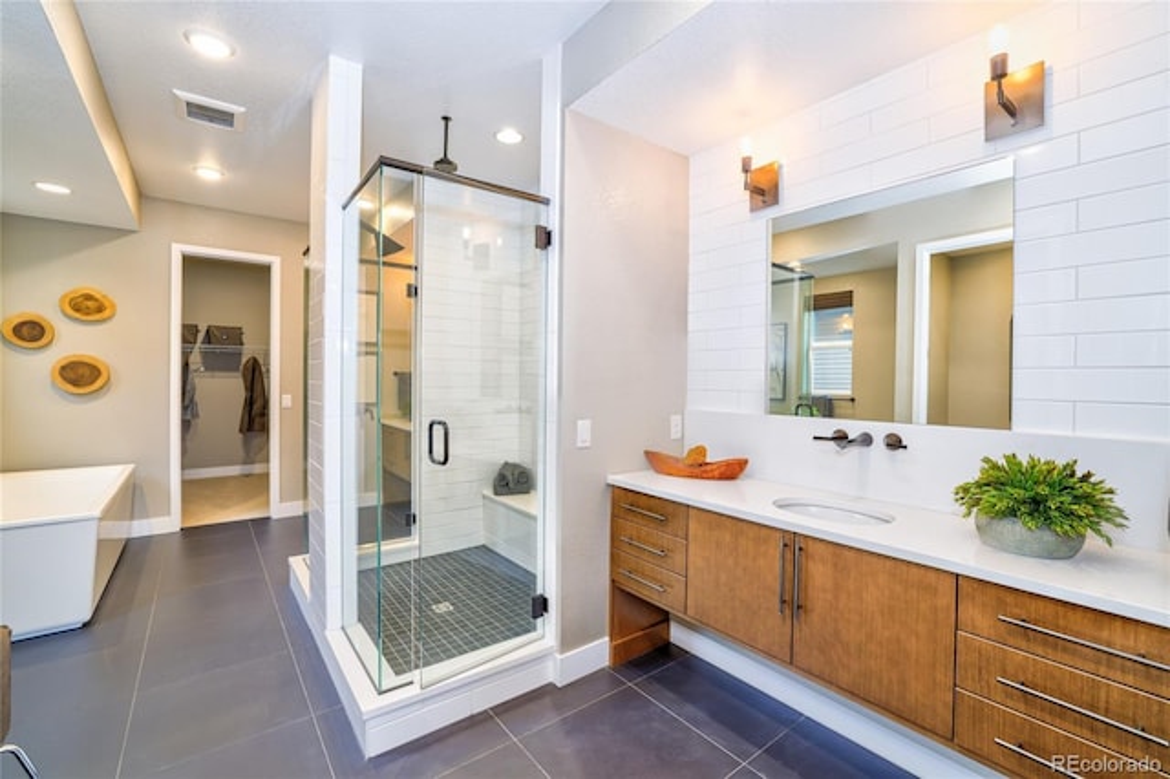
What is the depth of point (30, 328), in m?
3.843
